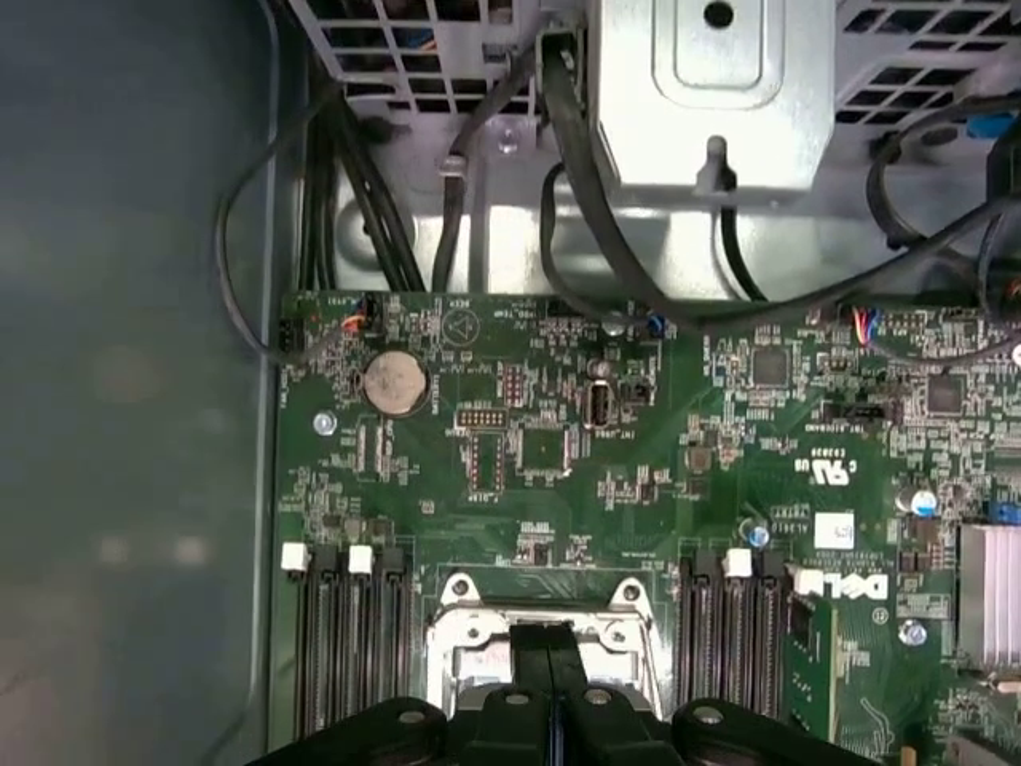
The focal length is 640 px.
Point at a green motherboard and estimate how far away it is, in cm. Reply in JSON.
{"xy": [785, 479], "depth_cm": 20.7}
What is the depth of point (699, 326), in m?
0.191
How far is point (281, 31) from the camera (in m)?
0.204
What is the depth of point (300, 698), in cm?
20.5
